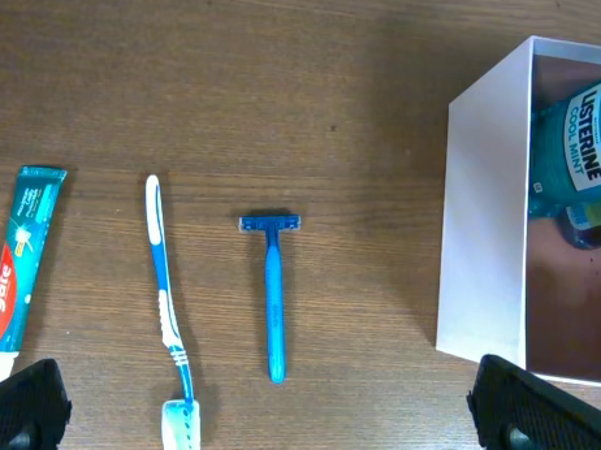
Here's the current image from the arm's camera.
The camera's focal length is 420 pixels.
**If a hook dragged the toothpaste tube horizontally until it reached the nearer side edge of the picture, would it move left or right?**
left

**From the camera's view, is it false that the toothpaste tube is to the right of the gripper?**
yes

